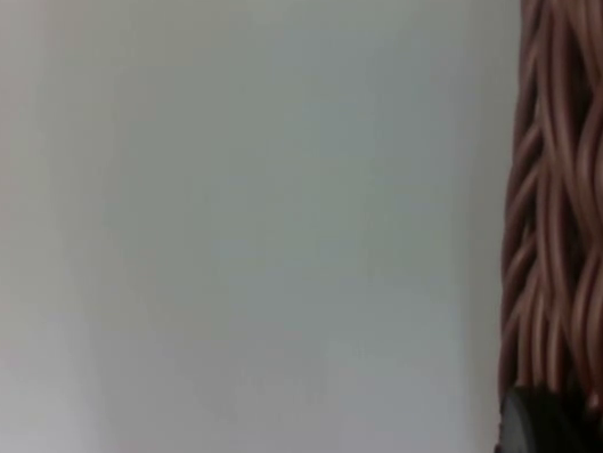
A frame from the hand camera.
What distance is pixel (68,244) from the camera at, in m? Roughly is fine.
about 0.25 meters

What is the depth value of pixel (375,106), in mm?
about 275 millimeters

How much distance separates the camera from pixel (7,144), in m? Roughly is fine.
about 0.24 meters

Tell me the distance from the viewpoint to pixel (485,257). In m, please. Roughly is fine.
about 0.28 meters

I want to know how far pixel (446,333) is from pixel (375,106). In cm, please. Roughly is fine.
about 9 centimeters

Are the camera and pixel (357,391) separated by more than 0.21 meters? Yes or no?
yes

